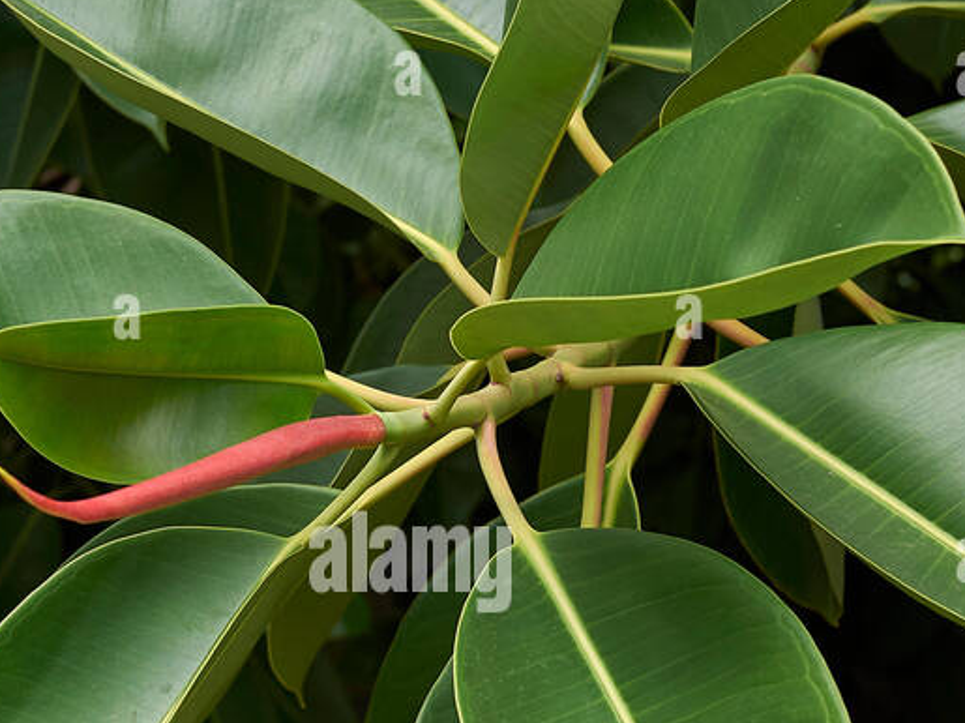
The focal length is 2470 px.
- Depth to the red leaf sheath near <216, 467>, please. In inches, please. Digits only.
= 26.6
